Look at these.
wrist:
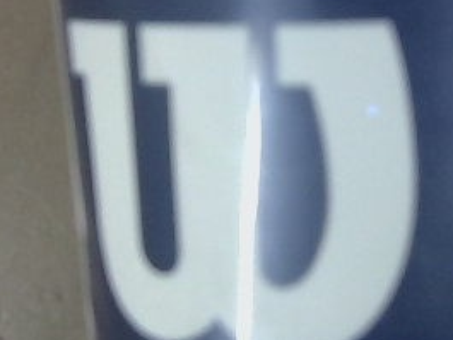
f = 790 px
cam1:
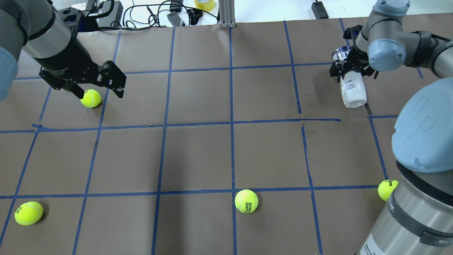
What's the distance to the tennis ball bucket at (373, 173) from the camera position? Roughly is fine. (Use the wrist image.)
9 centimeters

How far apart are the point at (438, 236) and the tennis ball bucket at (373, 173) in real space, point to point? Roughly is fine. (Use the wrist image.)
1 centimeter

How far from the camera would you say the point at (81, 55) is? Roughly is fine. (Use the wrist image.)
10 centimeters

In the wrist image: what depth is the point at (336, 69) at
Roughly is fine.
9 centimeters

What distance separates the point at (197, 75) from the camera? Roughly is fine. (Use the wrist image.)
9 centimeters

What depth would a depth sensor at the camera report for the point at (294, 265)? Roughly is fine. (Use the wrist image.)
9 centimeters

